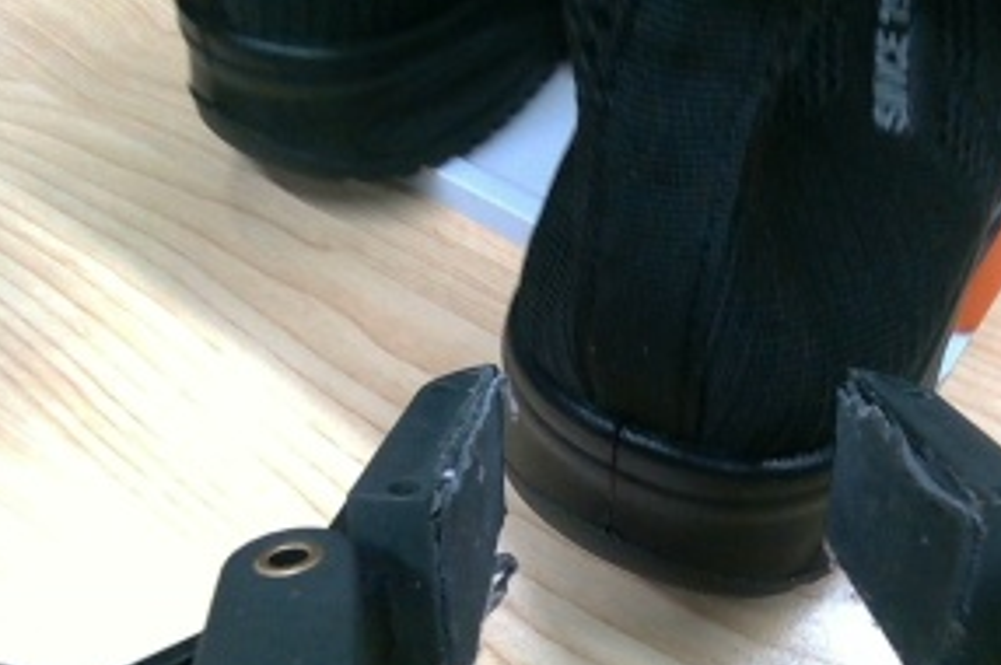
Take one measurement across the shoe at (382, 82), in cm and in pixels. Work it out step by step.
Real size ~ 9.8 cm
Edges: (190, 82), (540, 82)
Apparent size = 540 - 190 = 350 px
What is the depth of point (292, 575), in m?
0.067
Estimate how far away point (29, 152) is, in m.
0.247
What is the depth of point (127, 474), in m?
0.182
